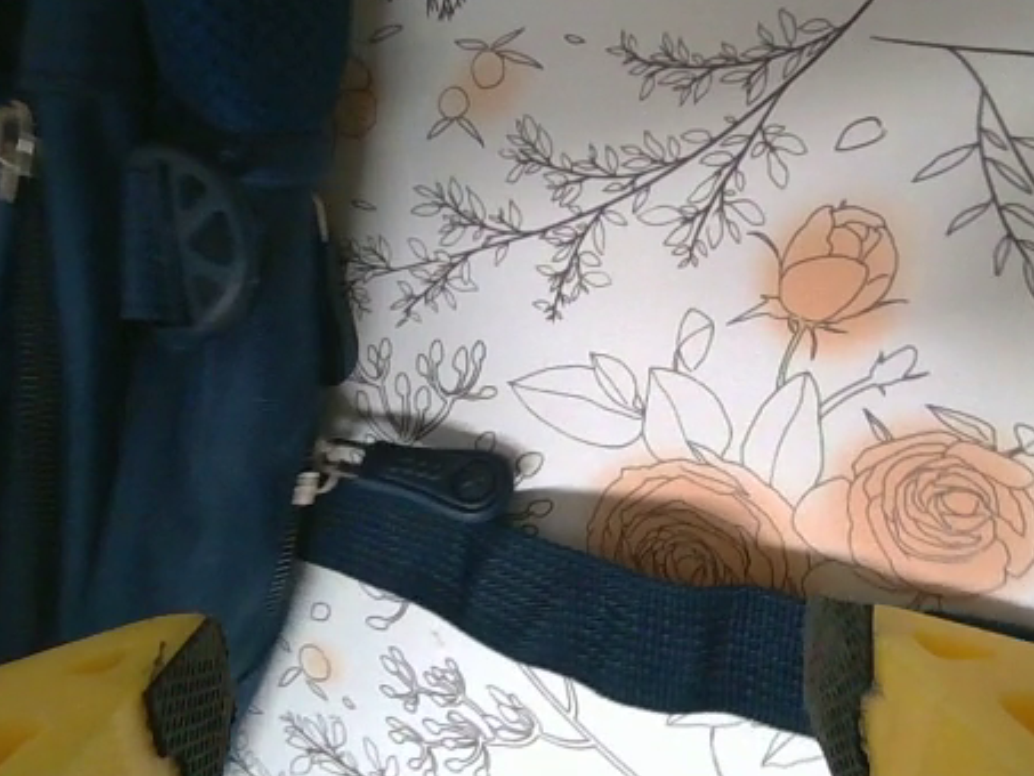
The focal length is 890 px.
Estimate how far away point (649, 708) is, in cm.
14.7
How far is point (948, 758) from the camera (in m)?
0.067
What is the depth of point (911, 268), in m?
0.128
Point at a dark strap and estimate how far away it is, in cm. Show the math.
Pixel: (658, 644)
Endpoints: (547, 666), (577, 552)
Size in pixels = √((577 - 547)² + (666 - 552)²) = 118 px
Physical size ≈ 2.1 cm
Depth = focal length · physical size / size in pixels = 890 · 2.1 / 118 = 15.8 cm
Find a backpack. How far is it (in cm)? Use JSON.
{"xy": [65, 336], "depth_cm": 16.0}
